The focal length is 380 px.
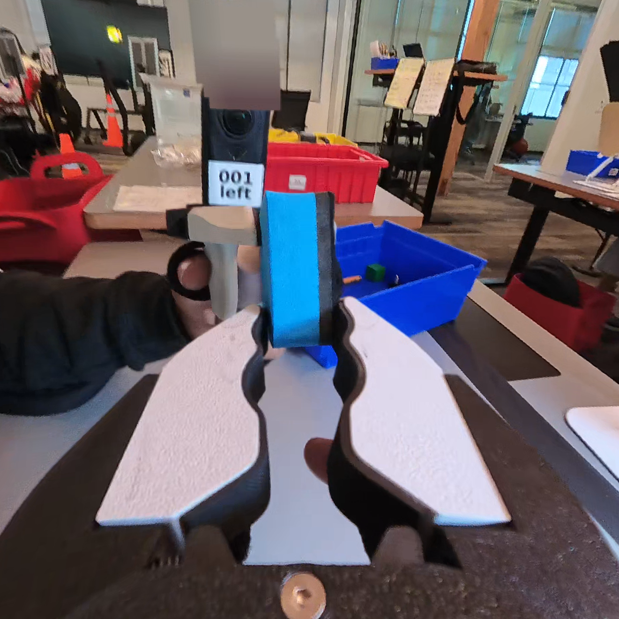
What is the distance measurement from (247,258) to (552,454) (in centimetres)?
37.0

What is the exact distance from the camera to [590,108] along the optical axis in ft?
14.456

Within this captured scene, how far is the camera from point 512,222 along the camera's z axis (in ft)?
12.903

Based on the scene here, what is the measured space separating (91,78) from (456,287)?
6.199 metres

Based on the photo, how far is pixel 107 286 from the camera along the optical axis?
0.328 m

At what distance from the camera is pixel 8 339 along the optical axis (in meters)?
0.307

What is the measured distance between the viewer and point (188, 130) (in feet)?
4.725

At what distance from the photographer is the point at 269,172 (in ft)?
2.936

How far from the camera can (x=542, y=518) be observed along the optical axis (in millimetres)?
61

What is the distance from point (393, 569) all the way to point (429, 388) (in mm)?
45

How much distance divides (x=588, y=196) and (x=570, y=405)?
1.603 m

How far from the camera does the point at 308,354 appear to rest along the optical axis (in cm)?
49.7

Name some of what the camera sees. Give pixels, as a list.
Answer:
- blue plastic bin [413,277]

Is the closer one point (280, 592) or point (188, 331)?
point (280, 592)

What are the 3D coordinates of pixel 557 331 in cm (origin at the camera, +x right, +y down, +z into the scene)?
(118.2, 11.3, 181.3)

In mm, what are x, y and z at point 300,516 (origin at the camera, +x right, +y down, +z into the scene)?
(-7, 172, 301)

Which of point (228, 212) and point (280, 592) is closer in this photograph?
point (280, 592)
